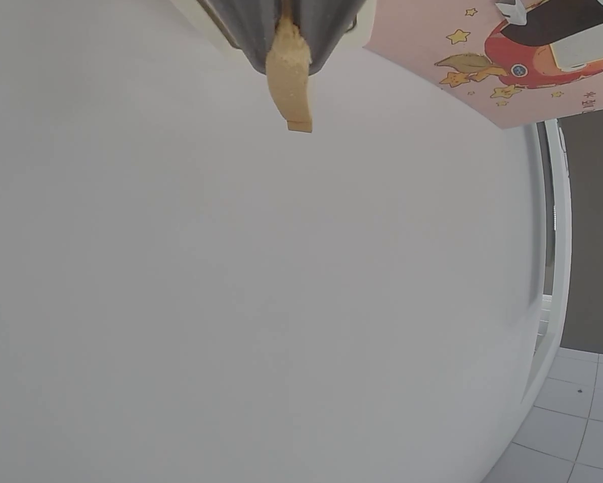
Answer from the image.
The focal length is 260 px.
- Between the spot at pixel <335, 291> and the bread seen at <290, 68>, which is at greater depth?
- The spot at pixel <335, 291>.
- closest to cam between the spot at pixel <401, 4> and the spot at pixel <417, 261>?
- The spot at pixel <401, 4>.
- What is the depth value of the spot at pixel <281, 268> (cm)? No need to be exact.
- 33 centimetres.
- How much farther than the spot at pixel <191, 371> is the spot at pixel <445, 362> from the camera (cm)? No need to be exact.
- 31 centimetres.
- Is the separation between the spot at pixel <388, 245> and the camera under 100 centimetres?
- Yes.
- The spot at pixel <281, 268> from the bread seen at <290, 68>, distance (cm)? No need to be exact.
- 28 centimetres.
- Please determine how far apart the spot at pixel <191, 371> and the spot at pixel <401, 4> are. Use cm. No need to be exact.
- 56 centimetres.
